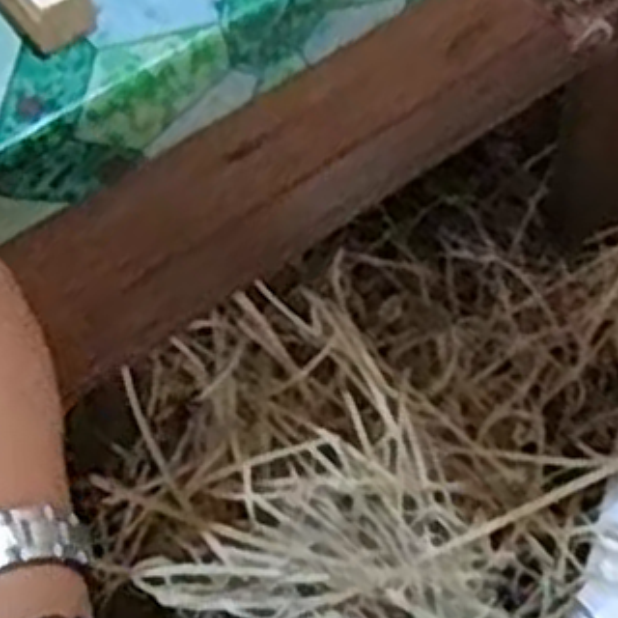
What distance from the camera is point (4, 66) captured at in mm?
404

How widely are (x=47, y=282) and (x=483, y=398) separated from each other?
0.329 meters

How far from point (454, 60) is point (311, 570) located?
0.777 ft

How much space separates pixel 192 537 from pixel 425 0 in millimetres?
281

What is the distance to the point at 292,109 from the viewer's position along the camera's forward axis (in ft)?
1.549

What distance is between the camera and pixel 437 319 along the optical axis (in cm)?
73.7

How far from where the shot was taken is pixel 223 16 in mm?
414

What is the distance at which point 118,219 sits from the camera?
45.4 cm

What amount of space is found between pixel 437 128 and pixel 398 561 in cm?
18.9

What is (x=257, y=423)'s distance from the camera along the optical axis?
0.656 meters

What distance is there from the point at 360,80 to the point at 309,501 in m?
0.216

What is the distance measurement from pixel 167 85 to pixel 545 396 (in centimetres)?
36.6

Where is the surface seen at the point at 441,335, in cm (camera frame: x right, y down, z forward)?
(7.0, 1.3, 72.8)

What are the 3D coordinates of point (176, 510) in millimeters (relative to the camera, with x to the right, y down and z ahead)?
(-62, 94, 639)

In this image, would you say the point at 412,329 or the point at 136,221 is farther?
the point at 412,329

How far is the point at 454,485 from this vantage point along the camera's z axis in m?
0.638

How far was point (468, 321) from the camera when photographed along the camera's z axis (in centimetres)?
73.1

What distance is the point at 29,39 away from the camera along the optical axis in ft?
1.347

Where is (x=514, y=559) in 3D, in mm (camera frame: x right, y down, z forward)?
(91, 110, 616)
